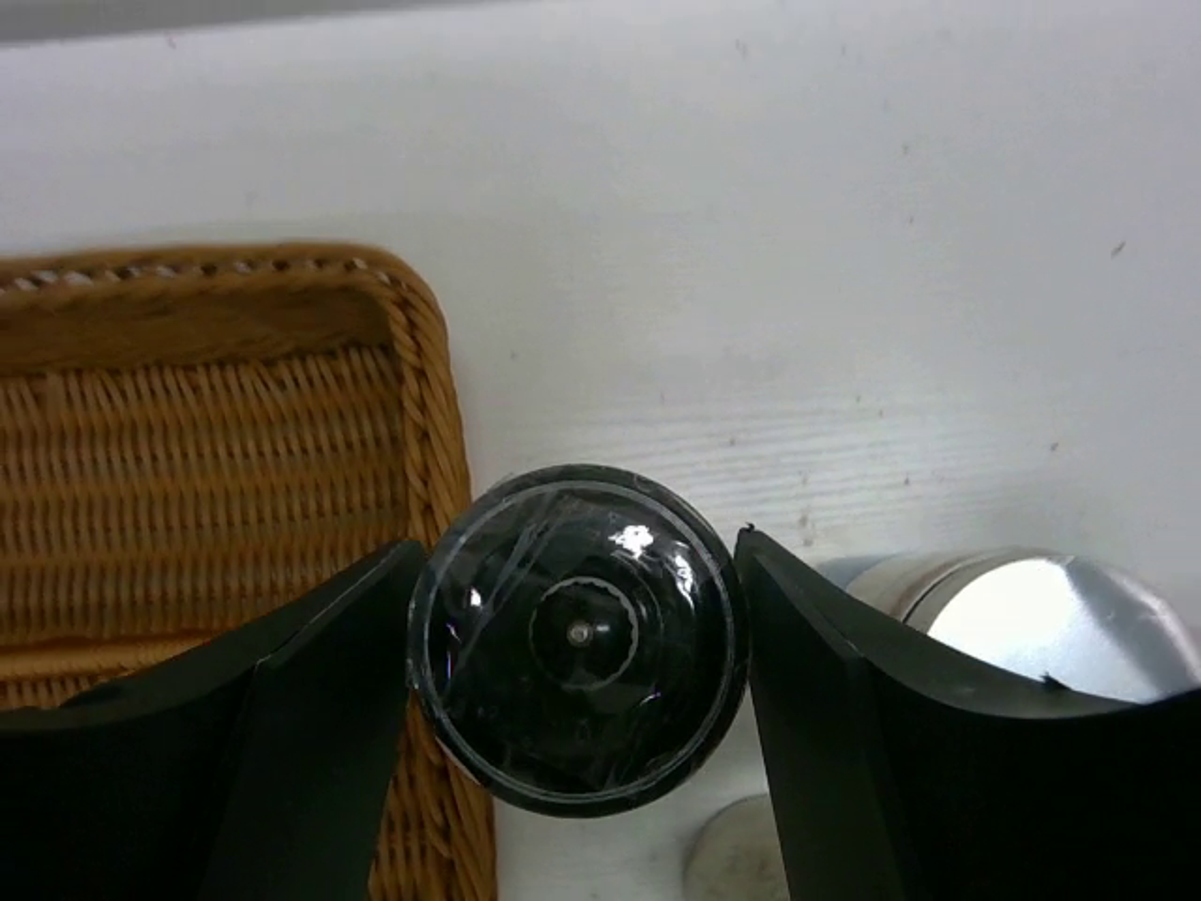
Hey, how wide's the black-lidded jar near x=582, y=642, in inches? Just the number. 2.4
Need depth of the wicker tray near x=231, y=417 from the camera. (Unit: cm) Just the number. 28.6
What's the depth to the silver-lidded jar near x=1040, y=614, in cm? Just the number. 13.7
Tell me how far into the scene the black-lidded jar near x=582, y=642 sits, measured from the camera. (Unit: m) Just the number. 0.132
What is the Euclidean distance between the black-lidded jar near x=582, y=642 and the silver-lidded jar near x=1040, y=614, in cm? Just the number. 8.6
